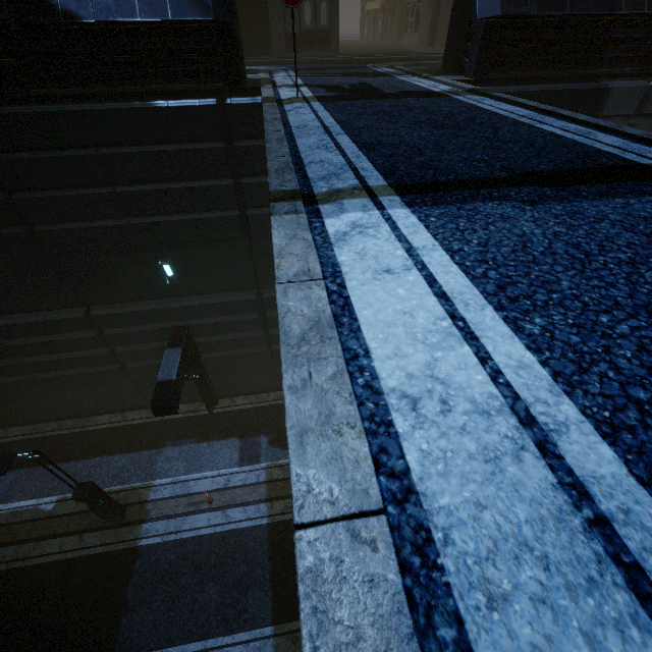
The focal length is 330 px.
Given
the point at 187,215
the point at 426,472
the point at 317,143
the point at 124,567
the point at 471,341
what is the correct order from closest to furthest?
the point at 426,472, the point at 471,341, the point at 317,143, the point at 187,215, the point at 124,567

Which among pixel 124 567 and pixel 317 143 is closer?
pixel 317 143

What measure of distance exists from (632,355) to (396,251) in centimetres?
130

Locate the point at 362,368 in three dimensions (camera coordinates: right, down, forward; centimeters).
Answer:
(16, 19, 146)

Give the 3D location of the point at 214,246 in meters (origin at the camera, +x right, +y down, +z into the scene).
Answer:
(-3.65, -2.62, 10.68)

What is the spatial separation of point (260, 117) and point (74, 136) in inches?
179

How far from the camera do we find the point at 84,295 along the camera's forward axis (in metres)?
11.2

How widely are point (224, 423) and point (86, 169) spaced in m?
10.7

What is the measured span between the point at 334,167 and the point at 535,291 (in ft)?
8.07

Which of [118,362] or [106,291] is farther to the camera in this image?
[118,362]

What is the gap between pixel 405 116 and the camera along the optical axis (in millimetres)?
5328

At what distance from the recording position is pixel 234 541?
1139 centimetres

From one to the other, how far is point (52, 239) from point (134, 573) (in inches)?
429

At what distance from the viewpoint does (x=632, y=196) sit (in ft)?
9.12

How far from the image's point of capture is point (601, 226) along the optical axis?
2.37m

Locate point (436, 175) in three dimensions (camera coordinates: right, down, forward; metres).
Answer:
(1.09, -1.49, 3.22)

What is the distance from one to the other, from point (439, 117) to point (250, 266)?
7708 mm

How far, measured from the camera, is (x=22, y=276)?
10367 mm

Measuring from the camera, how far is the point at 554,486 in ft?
3.44

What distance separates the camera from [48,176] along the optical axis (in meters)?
8.48

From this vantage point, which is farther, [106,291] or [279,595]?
[106,291]

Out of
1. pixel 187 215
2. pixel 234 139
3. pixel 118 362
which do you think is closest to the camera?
pixel 234 139

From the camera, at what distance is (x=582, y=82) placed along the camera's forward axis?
933 centimetres
